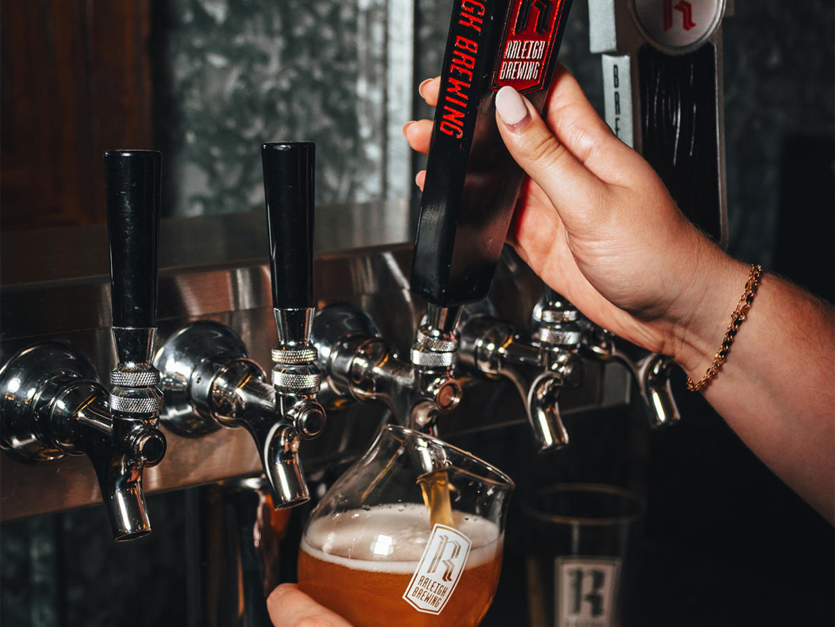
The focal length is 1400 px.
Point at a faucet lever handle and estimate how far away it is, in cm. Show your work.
Position in the image: (133, 234)
Edges: (133, 150), (134, 326)
Span in the image = √((134 - 133)² + (326 - 150)²) = 176 px
True span ≈ 7.0 cm
Depth = focal length · true span / span in the image = 1400 · 7.0 / 176 = 55.7 cm
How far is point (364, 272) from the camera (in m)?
0.753
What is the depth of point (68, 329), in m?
0.651
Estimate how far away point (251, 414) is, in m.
0.622
